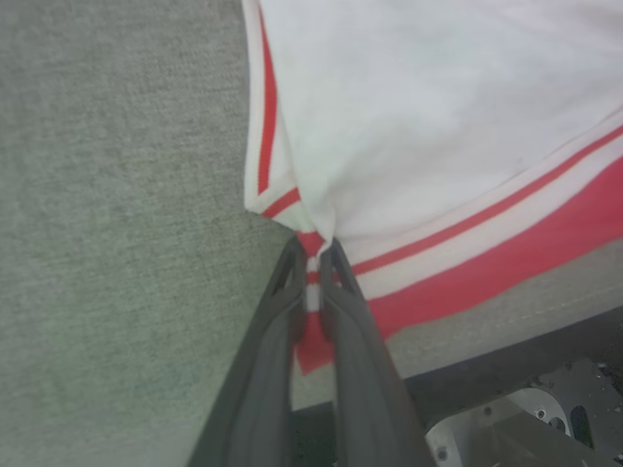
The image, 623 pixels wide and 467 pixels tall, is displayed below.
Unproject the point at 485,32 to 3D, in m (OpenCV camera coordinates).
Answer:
(0.054, -0.063, 0.092)

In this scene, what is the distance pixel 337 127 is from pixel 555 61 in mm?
77

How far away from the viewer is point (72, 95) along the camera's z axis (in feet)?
0.287

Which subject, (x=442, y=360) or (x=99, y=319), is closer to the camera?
(x=99, y=319)

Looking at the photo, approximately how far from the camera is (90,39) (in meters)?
0.087

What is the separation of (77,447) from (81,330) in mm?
41

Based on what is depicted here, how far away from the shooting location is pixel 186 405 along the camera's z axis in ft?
0.338

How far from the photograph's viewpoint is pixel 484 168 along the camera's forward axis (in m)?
0.106

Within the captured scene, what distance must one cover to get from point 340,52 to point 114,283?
0.307 feet

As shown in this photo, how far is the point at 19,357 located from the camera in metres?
0.094

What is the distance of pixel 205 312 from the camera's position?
0.098m

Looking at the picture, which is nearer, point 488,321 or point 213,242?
point 213,242

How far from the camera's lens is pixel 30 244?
0.296ft

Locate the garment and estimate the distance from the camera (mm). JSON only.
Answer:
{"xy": [431, 116], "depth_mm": 93}

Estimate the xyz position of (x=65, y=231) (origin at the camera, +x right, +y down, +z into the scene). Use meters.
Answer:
(-0.069, -0.001, 0.091)

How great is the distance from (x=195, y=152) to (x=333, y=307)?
0.059 m

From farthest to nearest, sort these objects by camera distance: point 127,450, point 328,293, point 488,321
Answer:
point 488,321
point 127,450
point 328,293

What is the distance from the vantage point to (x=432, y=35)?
0.298 feet
